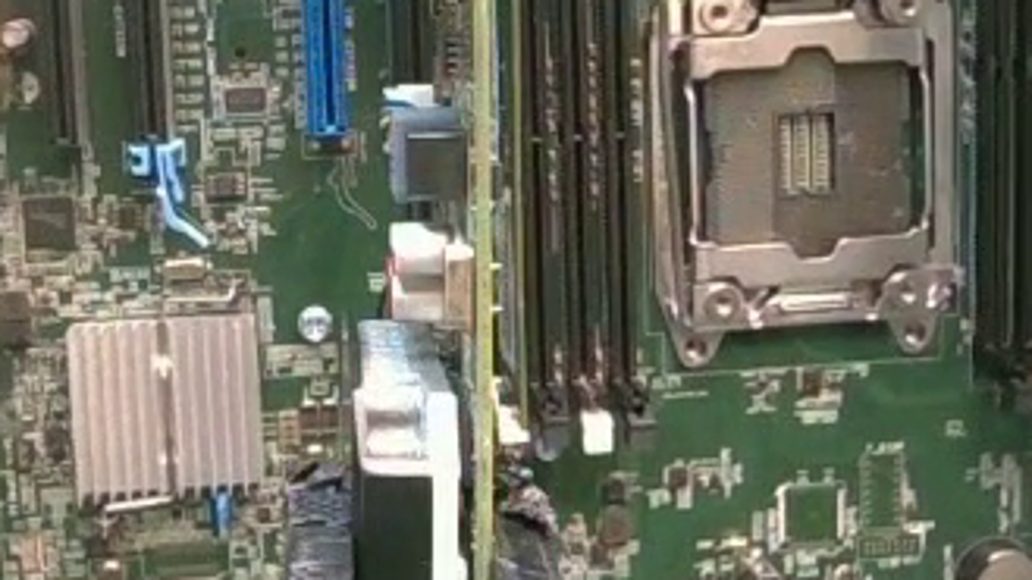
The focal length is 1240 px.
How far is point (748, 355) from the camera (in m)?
0.30
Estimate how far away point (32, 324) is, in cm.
29.3
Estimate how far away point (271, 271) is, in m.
0.30
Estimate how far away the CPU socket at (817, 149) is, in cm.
31.3
